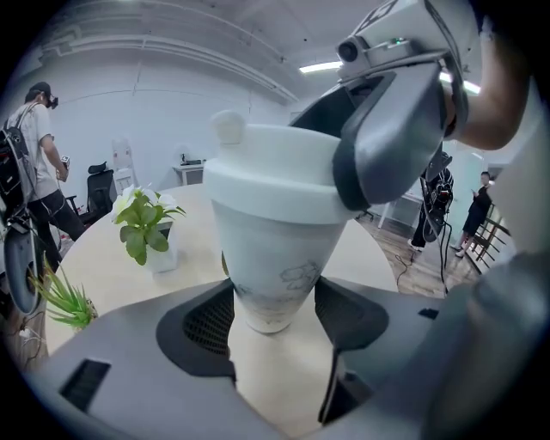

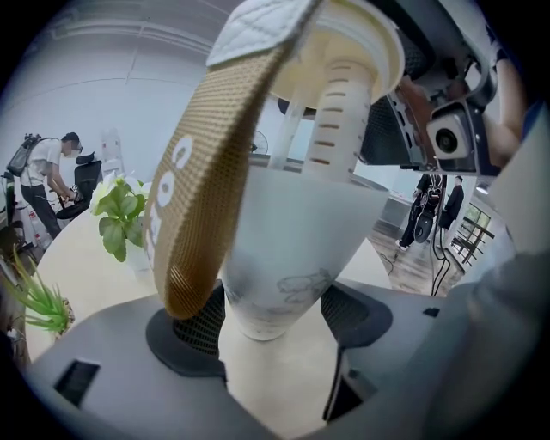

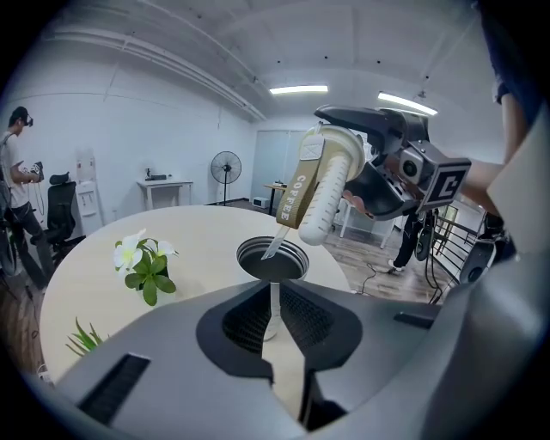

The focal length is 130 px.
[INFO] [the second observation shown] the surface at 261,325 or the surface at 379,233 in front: The surface at 261,325
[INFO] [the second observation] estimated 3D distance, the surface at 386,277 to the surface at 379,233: 278 cm
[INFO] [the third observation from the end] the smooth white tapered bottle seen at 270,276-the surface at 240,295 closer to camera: The smooth white tapered bottle seen at 270,276
